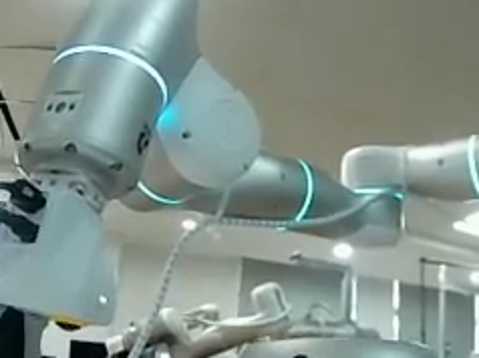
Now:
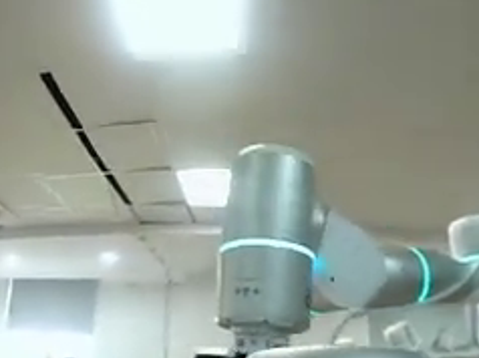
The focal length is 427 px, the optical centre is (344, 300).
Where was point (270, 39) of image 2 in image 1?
out of view
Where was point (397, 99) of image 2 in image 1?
[307, 63]
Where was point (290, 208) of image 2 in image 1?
[150, 21]
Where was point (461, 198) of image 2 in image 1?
hidden
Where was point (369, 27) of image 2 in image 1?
out of view
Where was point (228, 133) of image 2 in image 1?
hidden
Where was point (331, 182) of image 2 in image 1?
hidden
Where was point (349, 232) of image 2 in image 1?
[220, 88]
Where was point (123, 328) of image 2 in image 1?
out of view
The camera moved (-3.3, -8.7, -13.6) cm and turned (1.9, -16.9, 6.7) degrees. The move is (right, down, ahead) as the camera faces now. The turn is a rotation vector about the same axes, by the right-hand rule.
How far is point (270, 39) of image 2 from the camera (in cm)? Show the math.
Same point in image 1: out of view, so can't triangulate
Estimated depth ≈ 181.5 cm
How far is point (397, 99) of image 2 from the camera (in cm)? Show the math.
Same point in image 1: (307, 63)
Lens distortion: too large to triangulate
Estimated depth ≈ 233.2 cm
